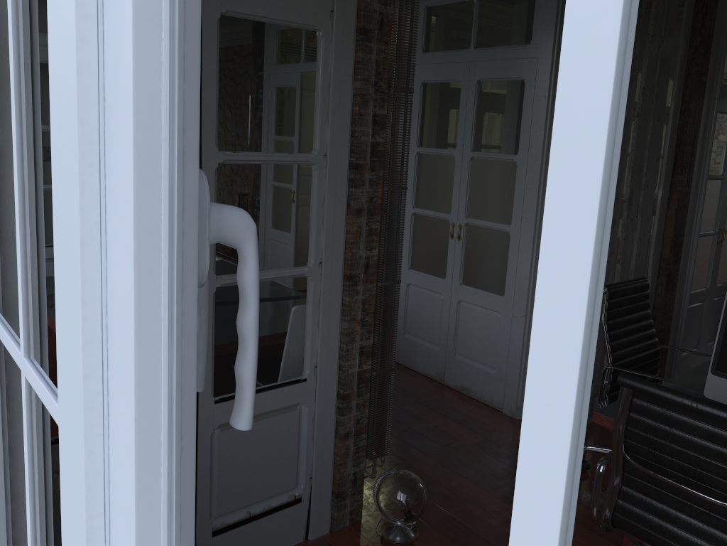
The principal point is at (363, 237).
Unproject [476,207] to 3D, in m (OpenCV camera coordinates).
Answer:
(0.73, -0.19, 4.07)

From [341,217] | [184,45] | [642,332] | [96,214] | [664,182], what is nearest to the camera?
[184,45]

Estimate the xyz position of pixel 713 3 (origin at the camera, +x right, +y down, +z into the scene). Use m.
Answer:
(2.18, -1.45, 3.92)

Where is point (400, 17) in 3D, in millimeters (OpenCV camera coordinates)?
(143, -859, 2452)

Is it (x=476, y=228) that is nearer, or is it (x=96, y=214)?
(x=96, y=214)

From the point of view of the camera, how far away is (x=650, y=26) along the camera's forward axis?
360 cm

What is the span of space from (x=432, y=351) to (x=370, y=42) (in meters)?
2.61

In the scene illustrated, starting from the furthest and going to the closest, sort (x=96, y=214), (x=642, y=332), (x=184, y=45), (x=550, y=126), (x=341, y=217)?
(x=550, y=126), (x=642, y=332), (x=341, y=217), (x=96, y=214), (x=184, y=45)

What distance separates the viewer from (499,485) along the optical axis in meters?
3.15

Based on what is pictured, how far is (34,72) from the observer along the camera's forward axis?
106cm

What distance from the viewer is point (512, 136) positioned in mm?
3813

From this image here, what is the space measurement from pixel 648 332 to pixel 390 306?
5.10 feet

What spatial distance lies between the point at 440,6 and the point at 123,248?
4169 millimetres

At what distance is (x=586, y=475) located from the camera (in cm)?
330

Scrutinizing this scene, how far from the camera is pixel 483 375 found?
4097 millimetres

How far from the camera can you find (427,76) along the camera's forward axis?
4316mm

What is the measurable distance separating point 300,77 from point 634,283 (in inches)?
81.8

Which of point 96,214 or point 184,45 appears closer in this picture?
point 184,45

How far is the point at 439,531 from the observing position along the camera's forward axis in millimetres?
2760

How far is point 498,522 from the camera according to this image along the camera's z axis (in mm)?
2846

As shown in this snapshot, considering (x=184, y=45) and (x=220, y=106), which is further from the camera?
(x=220, y=106)

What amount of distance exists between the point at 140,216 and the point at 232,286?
190 cm

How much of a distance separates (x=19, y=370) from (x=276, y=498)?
165 centimetres
